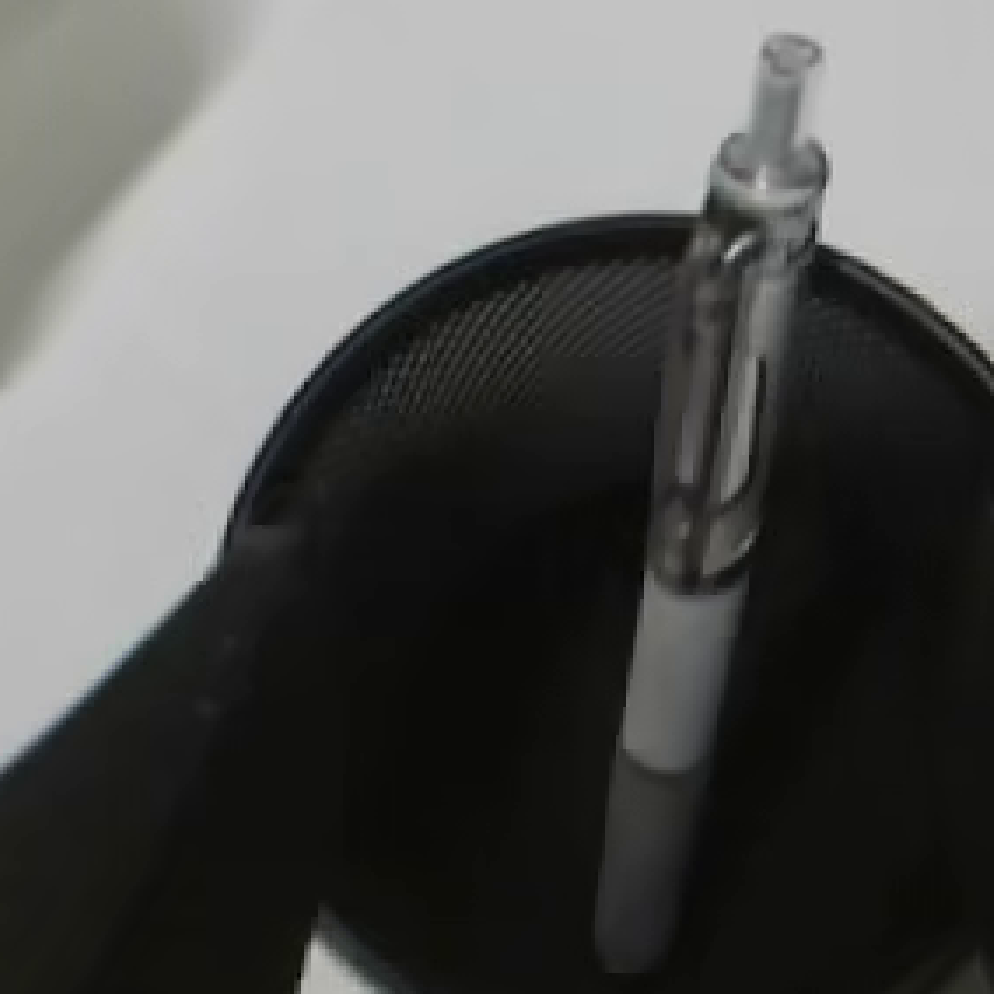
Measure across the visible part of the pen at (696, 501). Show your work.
Physical size ≈ 1.0 cm
Endpoints: (651, 493), (760, 514)
Size in pixels = √((760 - 651)² + (514 - 493)²) = 111 px
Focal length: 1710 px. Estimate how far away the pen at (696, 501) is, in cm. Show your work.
Distance = focal length × physical size / size in pixels = 1710 × 1.0 / 111 = 15.4 cm
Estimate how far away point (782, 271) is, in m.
0.147
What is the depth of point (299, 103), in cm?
29.5
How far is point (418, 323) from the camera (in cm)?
17.7
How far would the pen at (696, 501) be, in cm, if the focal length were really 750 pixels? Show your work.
Distance = focal length × physical size / size in pixels = 750 × 1.0 / 111 = 6.8 cm
